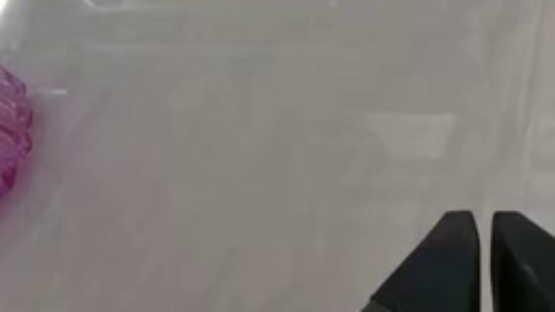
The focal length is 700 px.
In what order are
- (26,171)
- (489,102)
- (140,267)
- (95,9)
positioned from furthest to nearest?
(95,9) → (26,171) → (140,267) → (489,102)

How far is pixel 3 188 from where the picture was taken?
21.3 centimetres

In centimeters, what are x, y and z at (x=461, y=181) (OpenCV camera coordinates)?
(4.3, 0.6, 15.9)

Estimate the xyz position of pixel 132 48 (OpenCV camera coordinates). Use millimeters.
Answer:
(-45, -35, 236)

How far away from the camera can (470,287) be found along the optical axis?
0.077 m

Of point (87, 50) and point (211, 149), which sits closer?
point (211, 149)

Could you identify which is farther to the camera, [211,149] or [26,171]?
[26,171]

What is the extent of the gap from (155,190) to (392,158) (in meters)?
0.068

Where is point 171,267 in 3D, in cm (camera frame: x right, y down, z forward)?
(-2.5, 2.8, 18.5)

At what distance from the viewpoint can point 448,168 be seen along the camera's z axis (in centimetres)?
16.2

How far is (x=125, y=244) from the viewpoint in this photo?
0.641ft

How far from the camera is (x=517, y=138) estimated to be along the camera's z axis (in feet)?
0.517

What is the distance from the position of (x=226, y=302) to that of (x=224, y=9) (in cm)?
9.7

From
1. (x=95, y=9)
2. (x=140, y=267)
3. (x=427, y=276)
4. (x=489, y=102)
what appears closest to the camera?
(x=427, y=276)

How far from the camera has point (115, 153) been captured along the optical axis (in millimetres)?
215

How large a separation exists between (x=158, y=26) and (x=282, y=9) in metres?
0.045

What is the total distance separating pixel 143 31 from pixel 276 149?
76 millimetres

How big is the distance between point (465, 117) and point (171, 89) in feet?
0.306

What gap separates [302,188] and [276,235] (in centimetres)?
1.3

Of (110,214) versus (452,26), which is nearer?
(452,26)

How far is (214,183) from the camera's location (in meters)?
0.192

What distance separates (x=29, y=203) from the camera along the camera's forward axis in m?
0.219

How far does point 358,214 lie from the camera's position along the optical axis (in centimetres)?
16.8
